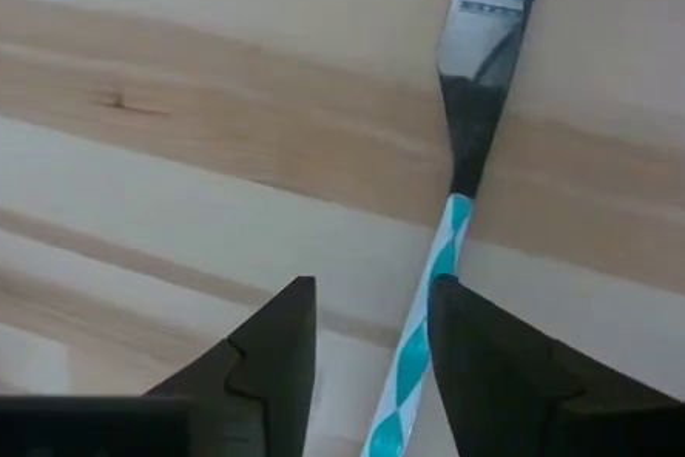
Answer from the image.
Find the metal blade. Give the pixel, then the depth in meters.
(483, 20), 0.122 m
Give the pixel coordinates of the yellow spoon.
No yellow spoon in view, so I can't say.
